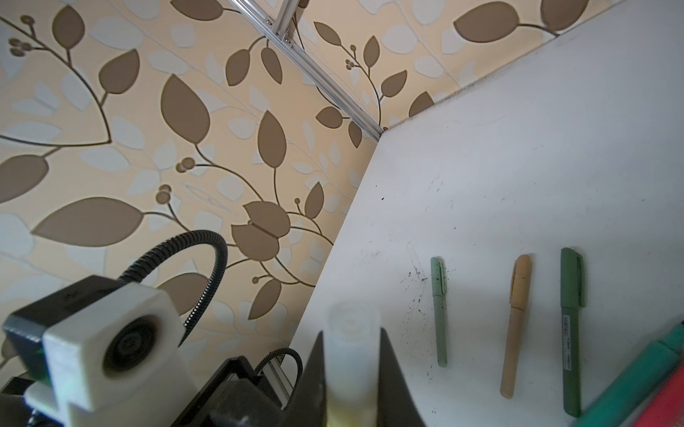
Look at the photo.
Quick one: lateral offset from the jaws to the sage green pen located at (439, 314), in inches? Don't use digits. -> Five inches right
What's the along-axis gap between the gripper tips and the sage green pen located at (439, 314), in inches? Don't use digits. -> Seven inches
